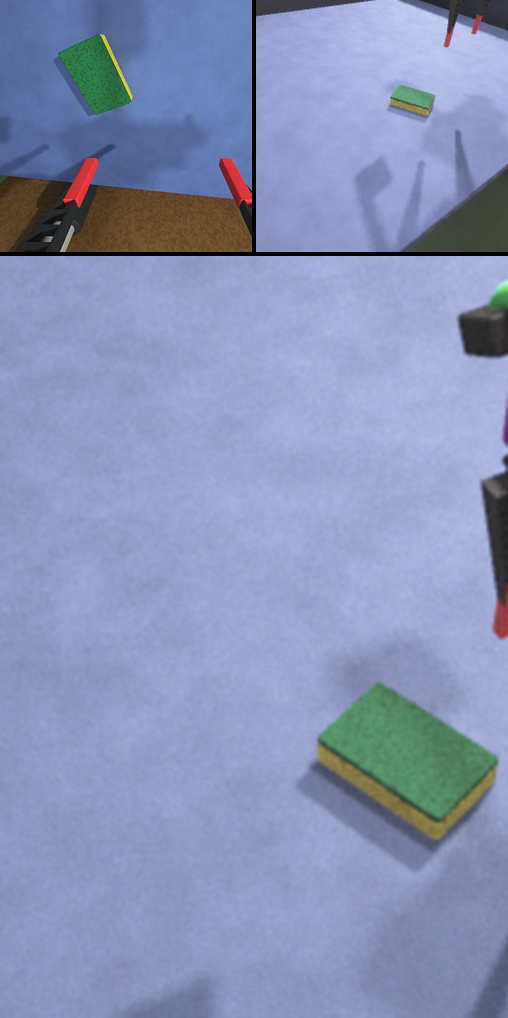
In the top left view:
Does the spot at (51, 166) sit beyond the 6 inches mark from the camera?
yes
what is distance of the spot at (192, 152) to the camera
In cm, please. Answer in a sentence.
Looking through the camera, the spot at (192, 152) is about 31.0 centimetres away.
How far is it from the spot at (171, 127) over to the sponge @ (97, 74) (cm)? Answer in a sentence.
Between the spot at (171, 127) and the sponge @ (97, 74), the distance is 15.2 centimetres.
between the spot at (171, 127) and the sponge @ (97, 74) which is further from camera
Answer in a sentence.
Between the spot at (171, 127) and the sponge @ (97, 74), the one lying at greater depth is the spot at (171, 127).
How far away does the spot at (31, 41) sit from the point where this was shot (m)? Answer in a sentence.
Measured from the camera, the spot at (31, 41) is 0.264 metres away.
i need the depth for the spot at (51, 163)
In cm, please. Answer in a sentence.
From the lens, the spot at (51, 163) is about 38.1 centimetres away.
